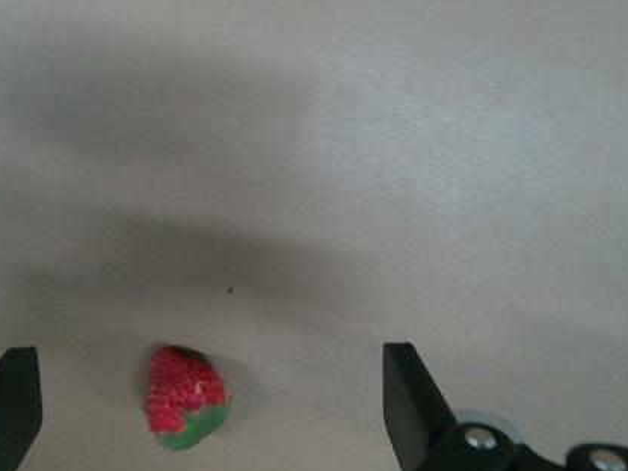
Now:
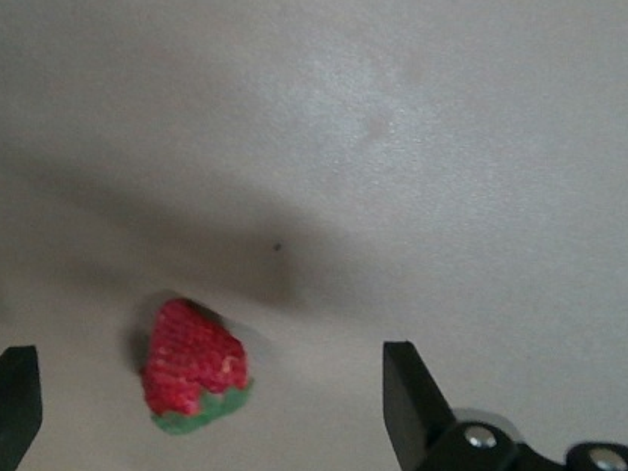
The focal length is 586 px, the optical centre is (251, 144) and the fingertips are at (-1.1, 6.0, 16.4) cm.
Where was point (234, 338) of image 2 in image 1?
[210, 369]
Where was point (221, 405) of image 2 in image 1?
[200, 420]
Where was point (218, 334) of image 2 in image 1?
[192, 366]
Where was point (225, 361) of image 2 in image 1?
[197, 385]
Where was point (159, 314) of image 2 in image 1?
[150, 360]
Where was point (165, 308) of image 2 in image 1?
[154, 355]
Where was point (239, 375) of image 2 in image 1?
[211, 394]
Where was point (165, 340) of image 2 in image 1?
[154, 379]
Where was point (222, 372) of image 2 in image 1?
[195, 393]
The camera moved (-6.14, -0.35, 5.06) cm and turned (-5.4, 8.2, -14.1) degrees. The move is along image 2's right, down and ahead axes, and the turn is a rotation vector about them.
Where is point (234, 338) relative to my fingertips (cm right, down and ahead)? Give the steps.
In image 1: (210, 369)
Lens distortion: small
With the camera's turn undone = (210, 369) rotated by (5.4, -8.2, 14.1) degrees = (80, 286)
Parallax in x = 80 - 234 = -154 px
Pixels from centre = 80 - 251 = -171 px
Depth = (focal length · move right - pixels from centre · move ahead) / parallax = (586 · (-6.14) - (-171) · 5.06) / (-154) = (-3598.04 - (-865.26)) / (-154) = -2732.78 / (-154) = 17.7 cm
Right of the camera = (x - centre x) · depth / focal length = (234 - 251) · 17.7 / 586 = -0.5 cm
Down from the camera = (y - centre y) · depth / focal length = (338 - 144) · 17.7 / 586 = 5.9 cm
From the fingertips = (right, down, depth) - fingertips = (-0.5, 5.9, 17.7) - (-1.1, 6.0, 16.4) = (0.6, -0.1, 1.3) cm
If I closed now, would that point be between the fingertips? maybe
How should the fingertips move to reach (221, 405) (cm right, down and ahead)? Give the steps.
In image 1: (200, 420)
Lens distortion: small
With the camera's turn undone = (200, 420) rotated by (5.4, -8.2, 14.1) degrees = (59, 332)
Parallax in x = 59 - 221 = -162 px
Pixels from centre = 59 - 251 = -192 px
Depth = (focal length · move right - pixels from centre · move ahead) / parallax = (586 · (-6.14) - (-192) · 5.06) / (-162) = (-3598.04 - (-971.52)) / (-162) = -2626.52 / (-162) = 16.2 cm
Right of the camera = (x - centre x) · depth / focal length = (221 - 251) · 16.2 / 586 = -0.8 cm
Down from the camera = (y - centre y) · depth / focal length = (405 - 144) · 16.2 / 586 = 7.2 cm
From the fingertips = (right, down, depth) - fingertips = (-0.8, 7.2, 16.2) - (-1.1, 6.0, 16.4) = (0.3, 1.2, -0.2) cm
If I closed now, would that point be between the fingertips? maybe
